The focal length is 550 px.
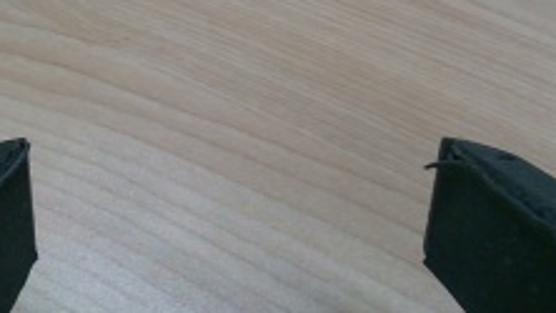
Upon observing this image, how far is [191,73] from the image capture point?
17.0 centimetres

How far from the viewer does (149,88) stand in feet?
0.54

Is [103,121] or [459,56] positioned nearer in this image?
[103,121]

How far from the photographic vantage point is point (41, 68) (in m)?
0.17

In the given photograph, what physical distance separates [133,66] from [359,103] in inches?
2.80

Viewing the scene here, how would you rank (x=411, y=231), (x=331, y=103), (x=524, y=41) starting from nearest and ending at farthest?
(x=411, y=231), (x=331, y=103), (x=524, y=41)

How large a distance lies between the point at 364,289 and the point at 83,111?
93 millimetres

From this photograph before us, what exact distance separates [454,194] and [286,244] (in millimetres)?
58

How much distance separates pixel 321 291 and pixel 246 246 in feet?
0.07

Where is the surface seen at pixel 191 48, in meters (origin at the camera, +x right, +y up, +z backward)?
(-0.029, 0.035, -0.176)

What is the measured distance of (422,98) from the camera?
174 mm

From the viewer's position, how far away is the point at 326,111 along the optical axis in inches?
6.59

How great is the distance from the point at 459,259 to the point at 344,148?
71 mm

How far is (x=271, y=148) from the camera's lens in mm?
158

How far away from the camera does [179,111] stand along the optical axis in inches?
6.36

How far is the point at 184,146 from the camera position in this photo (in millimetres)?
155

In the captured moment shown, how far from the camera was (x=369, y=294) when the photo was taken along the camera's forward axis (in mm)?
137

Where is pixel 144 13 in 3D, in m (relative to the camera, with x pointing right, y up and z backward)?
(-0.047, 0.050, -0.183)

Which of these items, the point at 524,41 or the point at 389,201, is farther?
the point at 524,41

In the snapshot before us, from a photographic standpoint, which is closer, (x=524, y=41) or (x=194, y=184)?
(x=194, y=184)

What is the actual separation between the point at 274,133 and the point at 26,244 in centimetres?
8.8

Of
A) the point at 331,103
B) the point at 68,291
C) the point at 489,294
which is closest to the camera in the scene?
the point at 489,294

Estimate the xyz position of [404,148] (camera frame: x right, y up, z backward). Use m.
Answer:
(0.035, 0.002, -0.162)
